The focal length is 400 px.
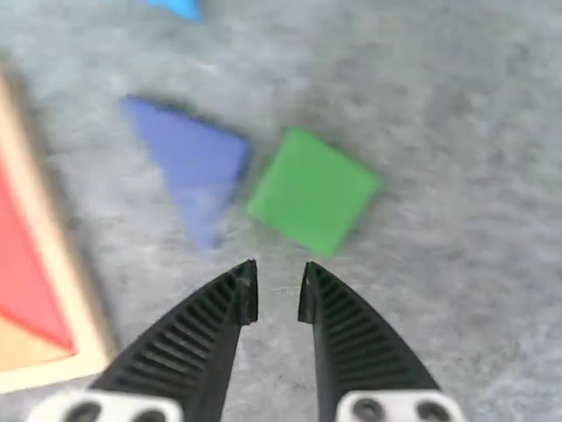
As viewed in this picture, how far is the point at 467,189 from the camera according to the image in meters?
0.146

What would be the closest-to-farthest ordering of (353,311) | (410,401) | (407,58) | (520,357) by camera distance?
1. (410,401)
2. (353,311)
3. (407,58)
4. (520,357)

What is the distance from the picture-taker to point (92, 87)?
14.4 cm

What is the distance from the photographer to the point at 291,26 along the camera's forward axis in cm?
13.7

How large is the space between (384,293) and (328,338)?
6.8 centimetres

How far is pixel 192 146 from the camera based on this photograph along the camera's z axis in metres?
0.140

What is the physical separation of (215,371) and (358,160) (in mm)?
89

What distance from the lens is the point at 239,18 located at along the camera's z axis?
0.137m

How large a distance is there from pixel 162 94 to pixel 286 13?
0.052m

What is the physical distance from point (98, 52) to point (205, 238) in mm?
76

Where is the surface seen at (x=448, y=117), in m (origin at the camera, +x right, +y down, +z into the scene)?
(0.060, -0.031, 0.141)

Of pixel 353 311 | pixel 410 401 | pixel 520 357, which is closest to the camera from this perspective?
pixel 410 401

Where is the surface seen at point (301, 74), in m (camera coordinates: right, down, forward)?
(0.009, -0.046, 0.140)

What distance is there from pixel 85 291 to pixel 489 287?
157 mm

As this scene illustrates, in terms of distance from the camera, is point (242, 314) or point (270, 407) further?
point (270, 407)

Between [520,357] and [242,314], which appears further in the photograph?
[520,357]

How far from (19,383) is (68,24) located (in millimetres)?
140

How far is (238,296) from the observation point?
11.0cm

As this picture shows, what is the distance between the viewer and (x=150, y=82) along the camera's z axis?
0.469 ft

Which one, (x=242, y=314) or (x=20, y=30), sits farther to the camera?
(x=20, y=30)

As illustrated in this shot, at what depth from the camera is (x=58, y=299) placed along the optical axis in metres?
0.153

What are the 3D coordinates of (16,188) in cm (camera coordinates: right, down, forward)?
(-9.4, -0.6, 14.5)

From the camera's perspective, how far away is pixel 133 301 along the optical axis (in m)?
0.163
